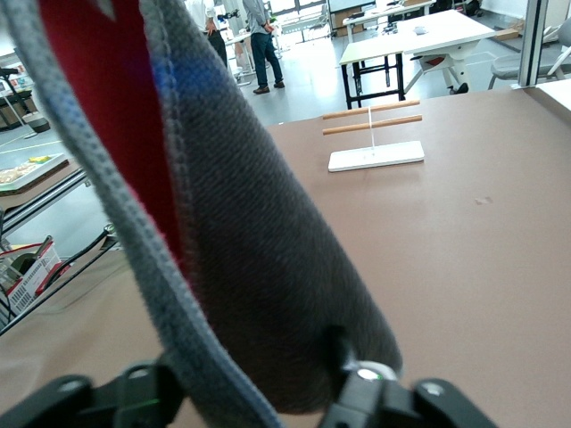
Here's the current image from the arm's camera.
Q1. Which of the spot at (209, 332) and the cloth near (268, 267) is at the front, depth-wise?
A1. spot at (209, 332)

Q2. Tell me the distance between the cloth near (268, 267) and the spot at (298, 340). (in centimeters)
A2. 3.9

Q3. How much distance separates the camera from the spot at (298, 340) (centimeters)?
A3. 14.3

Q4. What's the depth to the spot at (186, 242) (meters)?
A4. 0.114

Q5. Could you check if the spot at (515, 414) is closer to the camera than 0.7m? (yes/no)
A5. Yes.

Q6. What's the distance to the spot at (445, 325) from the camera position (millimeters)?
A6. 451

